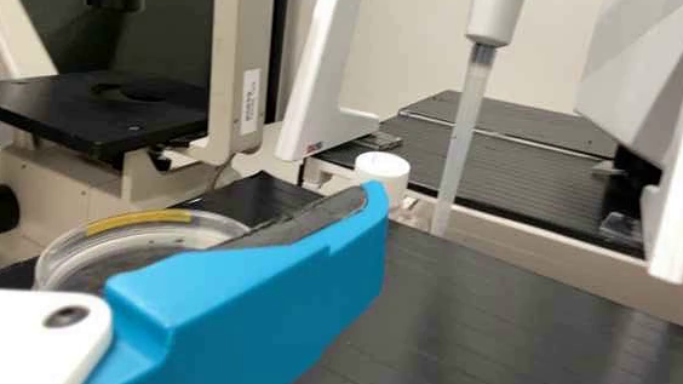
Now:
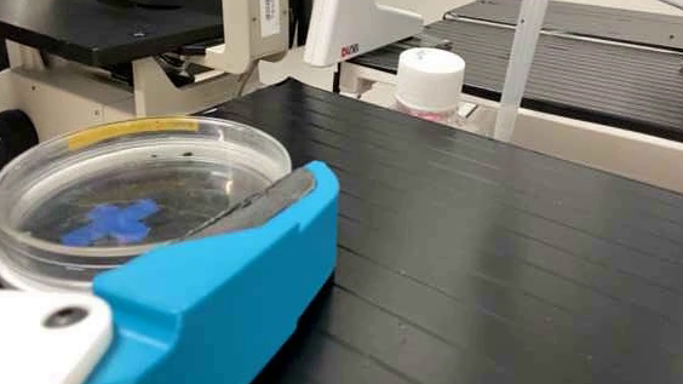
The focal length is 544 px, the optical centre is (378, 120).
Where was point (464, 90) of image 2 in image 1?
[408, 187]
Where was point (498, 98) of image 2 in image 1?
[435, 195]
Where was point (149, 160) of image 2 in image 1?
[147, 245]
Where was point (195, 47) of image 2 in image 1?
[180, 140]
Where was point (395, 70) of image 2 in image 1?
[352, 167]
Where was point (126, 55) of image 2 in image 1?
[122, 147]
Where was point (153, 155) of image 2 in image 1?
[151, 241]
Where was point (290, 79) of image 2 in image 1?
[262, 172]
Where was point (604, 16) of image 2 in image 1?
[538, 118]
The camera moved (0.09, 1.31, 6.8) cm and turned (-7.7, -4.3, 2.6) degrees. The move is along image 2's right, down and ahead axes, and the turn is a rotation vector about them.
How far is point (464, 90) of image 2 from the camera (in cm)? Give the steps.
In image 1: (408, 187)
Lens distortion: small
Without the rotation = (408, 187) rotated by (7.7, 4.3, -2.6) degrees = (450, 111)
Disparity in y = 111 - 90 = 21 px
Pixels from centre = 111 - 120 = -9 px
Depth = (focal length × move down - pixels from centre × move ahead) / disparity = (544 × 1.31 - (-9) × 6.8) / 21 = (712.64 - (-61.2)) / 21 = 773.84 / 21 = 36.8 cm
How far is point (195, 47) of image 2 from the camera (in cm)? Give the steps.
In image 1: (180, 140)
Lens distortion: small
Without the rotation = (180, 140) rotated by (7.7, 4.3, -2.6) degrees = (224, 75)
Disparity in x = 224 - 195 = 29 px
Pixels from centre = 224 - 378 = -154 px
Depth = (focal length × move right - pixels from centre × move ahead) / disparity = (544 × 0.09 - (-154) × 6.8) / 29 = (48.96 - (-1047.2)) / 29 = 1096.16 / 29 = 37.8 cm
